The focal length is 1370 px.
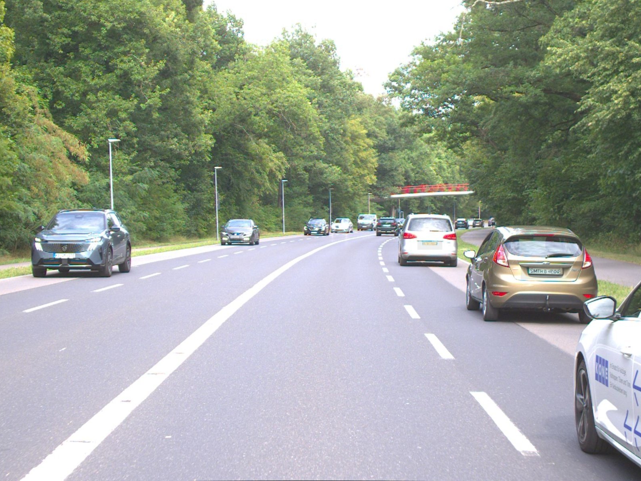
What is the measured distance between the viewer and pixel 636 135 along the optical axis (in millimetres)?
43214

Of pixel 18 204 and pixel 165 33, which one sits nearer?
pixel 18 204

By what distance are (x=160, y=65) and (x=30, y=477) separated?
237 ft

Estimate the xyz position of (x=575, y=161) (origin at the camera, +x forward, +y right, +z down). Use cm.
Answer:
(7925, 1466, -453)

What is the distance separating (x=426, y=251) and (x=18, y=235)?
1949 centimetres

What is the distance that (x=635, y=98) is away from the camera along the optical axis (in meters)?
40.9

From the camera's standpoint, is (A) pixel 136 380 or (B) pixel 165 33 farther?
(B) pixel 165 33

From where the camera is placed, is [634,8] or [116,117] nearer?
[634,8]

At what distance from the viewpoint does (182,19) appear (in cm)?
7104

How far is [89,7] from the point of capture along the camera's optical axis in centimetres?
7054

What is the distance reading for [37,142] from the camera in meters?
60.1

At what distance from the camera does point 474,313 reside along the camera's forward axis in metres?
22.9

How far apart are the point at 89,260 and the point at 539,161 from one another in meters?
49.5

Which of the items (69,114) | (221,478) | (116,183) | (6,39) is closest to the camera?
(221,478)

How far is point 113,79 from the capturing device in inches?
2830

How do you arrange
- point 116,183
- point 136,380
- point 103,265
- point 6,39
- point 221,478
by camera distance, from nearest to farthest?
point 221,478
point 136,380
point 103,265
point 6,39
point 116,183

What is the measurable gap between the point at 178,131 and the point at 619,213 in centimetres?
2790

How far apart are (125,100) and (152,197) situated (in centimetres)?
678

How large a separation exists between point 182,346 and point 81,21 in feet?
189

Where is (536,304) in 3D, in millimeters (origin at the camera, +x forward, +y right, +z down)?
(19494, 3062, 895)

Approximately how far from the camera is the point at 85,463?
8673 millimetres

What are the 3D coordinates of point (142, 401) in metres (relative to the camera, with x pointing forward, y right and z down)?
(11.54, -1.50, 1.35)

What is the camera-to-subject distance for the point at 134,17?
229 feet
